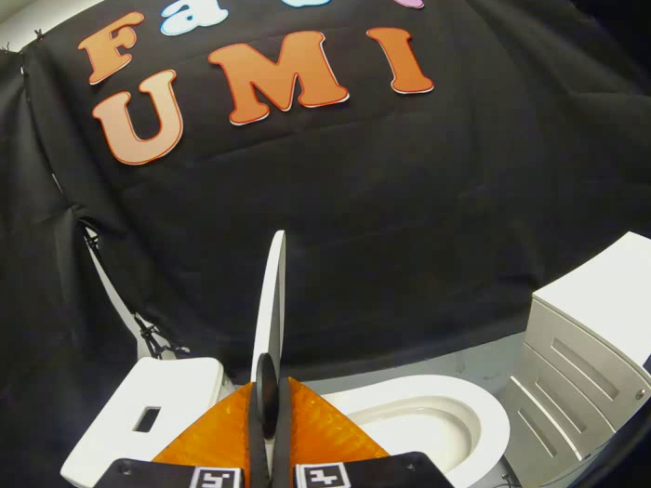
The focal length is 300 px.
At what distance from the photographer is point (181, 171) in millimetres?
871

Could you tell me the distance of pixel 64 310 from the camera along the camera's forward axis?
742 mm

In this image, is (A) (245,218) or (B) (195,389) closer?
(B) (195,389)

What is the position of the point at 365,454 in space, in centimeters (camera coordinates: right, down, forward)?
(2.0, 8.5, 8.1)

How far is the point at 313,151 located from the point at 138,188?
619 mm

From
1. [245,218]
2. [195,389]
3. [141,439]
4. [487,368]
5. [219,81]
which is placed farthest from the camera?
[487,368]

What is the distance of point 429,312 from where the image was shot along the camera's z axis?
1.235 metres

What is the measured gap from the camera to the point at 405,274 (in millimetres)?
1132

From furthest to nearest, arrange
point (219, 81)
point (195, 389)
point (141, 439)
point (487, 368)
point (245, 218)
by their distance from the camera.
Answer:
point (487, 368) > point (245, 218) > point (219, 81) > point (195, 389) > point (141, 439)

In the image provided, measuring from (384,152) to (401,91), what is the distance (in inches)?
10.25

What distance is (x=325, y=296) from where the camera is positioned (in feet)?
3.718

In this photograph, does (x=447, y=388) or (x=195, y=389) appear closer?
(x=195, y=389)

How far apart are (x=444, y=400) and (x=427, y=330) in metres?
0.722

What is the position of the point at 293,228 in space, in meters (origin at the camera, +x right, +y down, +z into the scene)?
(-0.106, -0.061, 0.999)

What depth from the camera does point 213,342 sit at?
1.268 m

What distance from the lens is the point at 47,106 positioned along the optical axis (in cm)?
58.8

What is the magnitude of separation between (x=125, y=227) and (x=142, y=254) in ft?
0.516

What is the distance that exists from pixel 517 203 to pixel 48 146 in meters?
1.816

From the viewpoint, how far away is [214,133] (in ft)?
2.719

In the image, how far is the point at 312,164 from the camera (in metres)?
0.917

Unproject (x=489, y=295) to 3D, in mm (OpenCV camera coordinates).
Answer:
(779, 257, 1227)

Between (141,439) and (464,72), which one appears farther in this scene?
(464,72)

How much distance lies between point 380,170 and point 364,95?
0.292 meters
